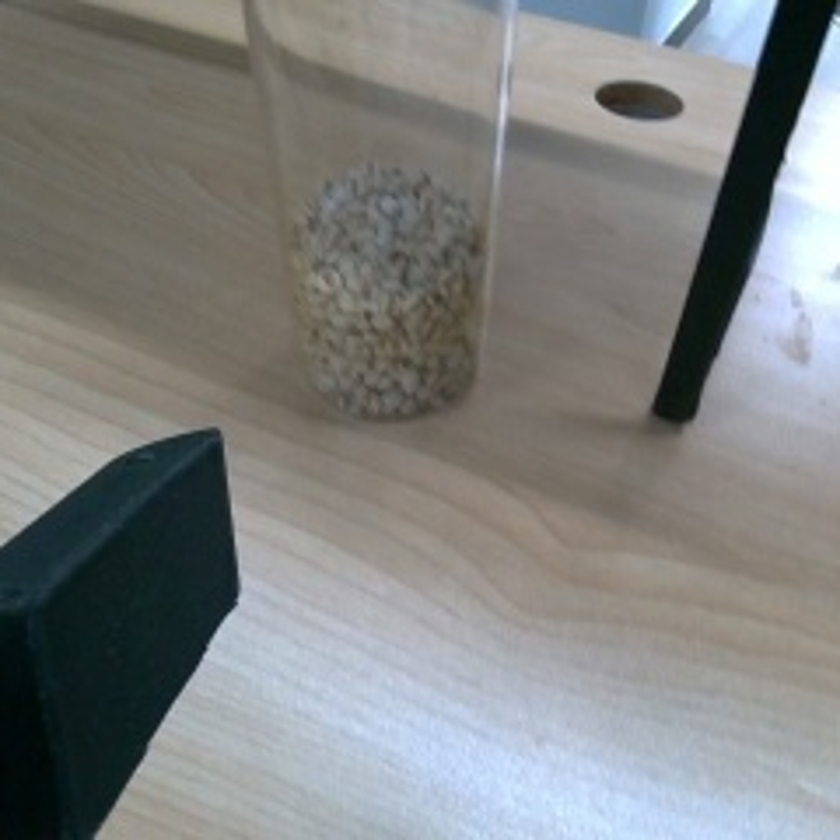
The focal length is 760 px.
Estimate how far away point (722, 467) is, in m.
0.246
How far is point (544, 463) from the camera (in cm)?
24.2
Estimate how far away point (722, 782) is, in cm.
18.0
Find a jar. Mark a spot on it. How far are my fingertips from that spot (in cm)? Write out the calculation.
Where the fingertips would meet: at (562, 463), depth ≈ 11.2 cm
Jar: at (383, 71), depth ≈ 16.7 cm
Forward = object depth - fingertip depth = 16.7 - 11.2 = 5.5 cm
Right of the fingertips ≈ -3.5 cm
Down from the fingertips ≈ -8.3 cm
Distance = √(forward² + right² + down²) = √(5.5² + (-3.5)² + (-8.3)²) = 10.6 cm
